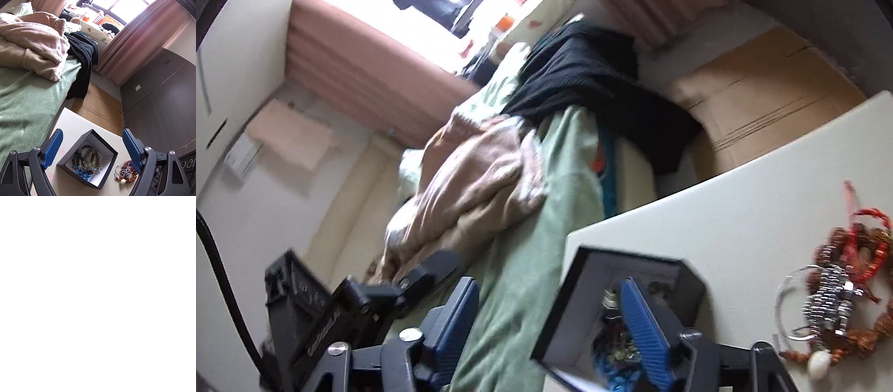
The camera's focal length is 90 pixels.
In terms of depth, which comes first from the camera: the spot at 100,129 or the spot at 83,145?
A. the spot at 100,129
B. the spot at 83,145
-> B. the spot at 83,145
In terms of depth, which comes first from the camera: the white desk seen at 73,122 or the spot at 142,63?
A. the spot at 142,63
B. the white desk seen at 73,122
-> B. the white desk seen at 73,122
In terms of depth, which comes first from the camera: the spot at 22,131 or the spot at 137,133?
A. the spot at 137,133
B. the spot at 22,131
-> B. the spot at 22,131
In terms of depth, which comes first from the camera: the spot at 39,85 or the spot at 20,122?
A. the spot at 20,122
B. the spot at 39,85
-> A. the spot at 20,122
